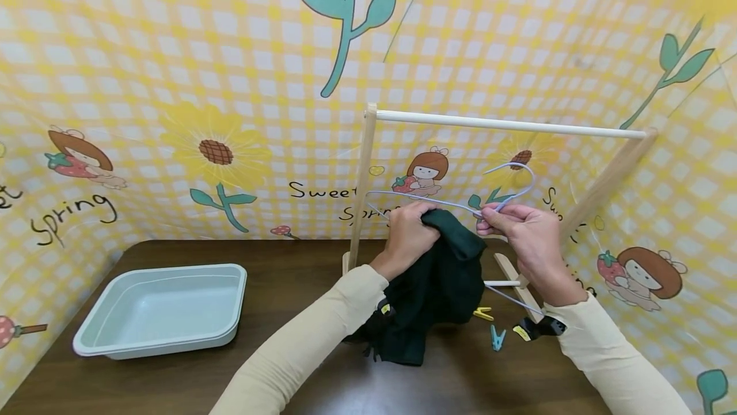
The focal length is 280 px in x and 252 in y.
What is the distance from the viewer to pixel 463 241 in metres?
0.413

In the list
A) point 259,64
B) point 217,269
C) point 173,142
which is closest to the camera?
point 259,64

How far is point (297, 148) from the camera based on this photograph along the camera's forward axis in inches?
19.66

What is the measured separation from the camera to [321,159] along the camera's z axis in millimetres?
522

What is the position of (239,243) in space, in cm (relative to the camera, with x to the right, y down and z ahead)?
(-37.1, 10.5, 73.9)

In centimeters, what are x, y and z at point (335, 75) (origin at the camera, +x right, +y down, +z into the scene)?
(-6.6, -21.5, 41.2)

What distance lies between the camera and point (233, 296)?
515 mm

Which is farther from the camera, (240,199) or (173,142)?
(240,199)

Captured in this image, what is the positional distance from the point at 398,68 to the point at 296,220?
421 mm

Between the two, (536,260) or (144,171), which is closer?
(536,260)

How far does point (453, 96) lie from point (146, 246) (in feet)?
2.657

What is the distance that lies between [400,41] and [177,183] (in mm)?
493

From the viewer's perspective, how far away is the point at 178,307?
0.519 m

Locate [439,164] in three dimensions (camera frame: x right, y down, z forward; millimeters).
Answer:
(128, -103, 605)

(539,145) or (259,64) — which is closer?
(259,64)

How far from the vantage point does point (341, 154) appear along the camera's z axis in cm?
52.0

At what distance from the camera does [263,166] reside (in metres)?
0.526

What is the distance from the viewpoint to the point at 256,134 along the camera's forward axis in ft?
1.543

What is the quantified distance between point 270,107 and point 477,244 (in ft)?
1.308

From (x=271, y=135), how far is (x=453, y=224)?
1.116 feet

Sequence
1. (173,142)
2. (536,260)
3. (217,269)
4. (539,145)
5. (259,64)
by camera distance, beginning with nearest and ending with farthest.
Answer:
(536,260) < (259,64) < (173,142) < (217,269) < (539,145)

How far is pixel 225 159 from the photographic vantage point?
1.678ft

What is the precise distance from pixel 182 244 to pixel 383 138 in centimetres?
60.5
